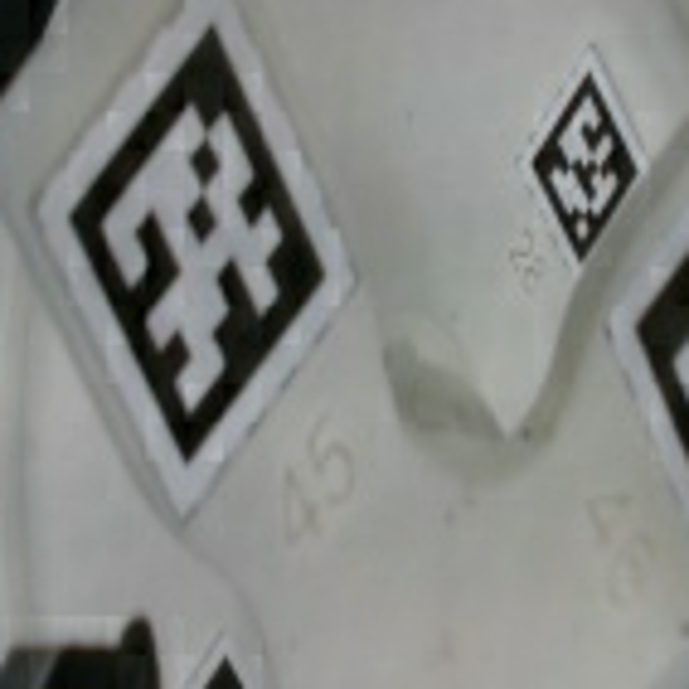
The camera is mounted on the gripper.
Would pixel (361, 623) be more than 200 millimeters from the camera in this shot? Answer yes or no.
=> no
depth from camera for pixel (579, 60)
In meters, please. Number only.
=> 0.194
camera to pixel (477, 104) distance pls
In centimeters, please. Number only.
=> 19.5
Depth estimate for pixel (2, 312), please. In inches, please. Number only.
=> 7.5
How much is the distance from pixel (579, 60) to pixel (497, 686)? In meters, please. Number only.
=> 0.128
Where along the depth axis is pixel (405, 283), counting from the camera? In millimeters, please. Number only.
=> 198
